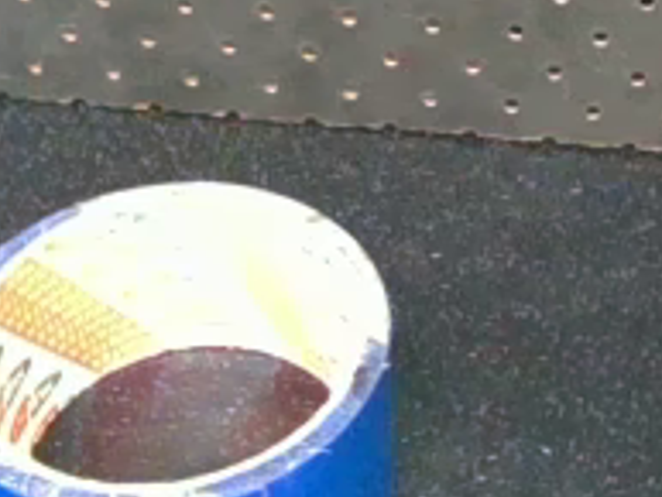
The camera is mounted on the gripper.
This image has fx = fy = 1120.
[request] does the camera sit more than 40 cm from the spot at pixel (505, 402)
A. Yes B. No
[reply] B. No
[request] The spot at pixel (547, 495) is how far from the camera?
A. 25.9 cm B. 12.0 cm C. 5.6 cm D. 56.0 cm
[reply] A. 25.9 cm
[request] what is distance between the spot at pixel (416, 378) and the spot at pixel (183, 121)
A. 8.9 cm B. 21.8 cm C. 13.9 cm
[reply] C. 13.9 cm
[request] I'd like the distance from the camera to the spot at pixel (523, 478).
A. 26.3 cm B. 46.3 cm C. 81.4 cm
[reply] A. 26.3 cm
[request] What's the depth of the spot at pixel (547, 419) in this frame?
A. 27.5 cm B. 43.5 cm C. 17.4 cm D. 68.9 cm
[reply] A. 27.5 cm
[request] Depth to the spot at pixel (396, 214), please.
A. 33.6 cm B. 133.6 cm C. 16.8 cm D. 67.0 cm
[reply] A. 33.6 cm
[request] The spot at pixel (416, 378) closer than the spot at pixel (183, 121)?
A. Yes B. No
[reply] A. Yes
